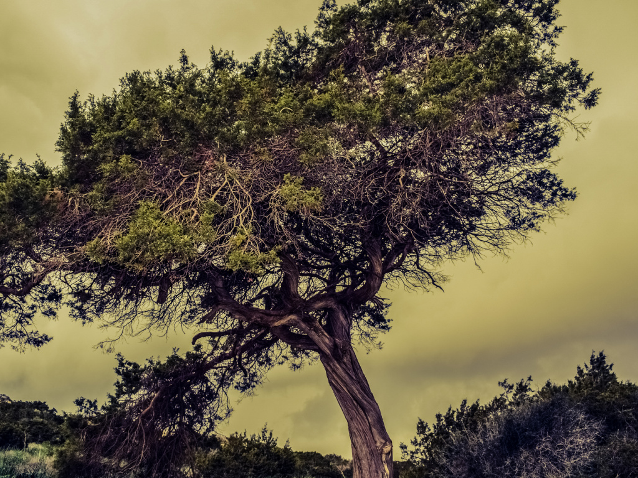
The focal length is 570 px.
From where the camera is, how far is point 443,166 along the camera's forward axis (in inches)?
451

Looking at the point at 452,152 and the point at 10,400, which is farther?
the point at 10,400

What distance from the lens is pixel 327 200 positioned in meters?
10.7

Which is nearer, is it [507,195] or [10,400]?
[507,195]

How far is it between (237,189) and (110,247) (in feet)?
8.31

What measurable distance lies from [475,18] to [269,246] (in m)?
6.12

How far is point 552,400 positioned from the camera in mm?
14907

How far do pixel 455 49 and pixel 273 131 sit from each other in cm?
437

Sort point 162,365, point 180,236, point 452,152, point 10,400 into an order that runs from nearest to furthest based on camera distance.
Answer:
point 180,236
point 452,152
point 162,365
point 10,400

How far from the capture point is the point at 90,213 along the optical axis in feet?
35.5

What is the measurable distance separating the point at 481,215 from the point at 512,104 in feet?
8.27

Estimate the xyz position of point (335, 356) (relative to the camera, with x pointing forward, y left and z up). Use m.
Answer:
(12.08, -0.34, -2.50)

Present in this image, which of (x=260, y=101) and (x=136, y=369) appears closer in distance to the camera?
(x=260, y=101)

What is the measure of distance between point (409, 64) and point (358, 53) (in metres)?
1.14

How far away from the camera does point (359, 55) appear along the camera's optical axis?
12.3 m

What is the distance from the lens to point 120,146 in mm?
10579

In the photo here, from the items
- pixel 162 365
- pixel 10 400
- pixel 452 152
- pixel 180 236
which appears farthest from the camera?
pixel 10 400

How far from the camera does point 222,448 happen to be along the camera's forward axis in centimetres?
1597

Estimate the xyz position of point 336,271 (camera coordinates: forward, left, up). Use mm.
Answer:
(13283, -390, -762)

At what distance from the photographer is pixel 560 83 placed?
10.8 m

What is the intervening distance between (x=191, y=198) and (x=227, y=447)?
8650 mm

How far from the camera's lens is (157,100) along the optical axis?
1074 centimetres

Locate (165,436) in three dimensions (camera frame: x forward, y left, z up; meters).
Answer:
(13.53, 3.72, -4.79)
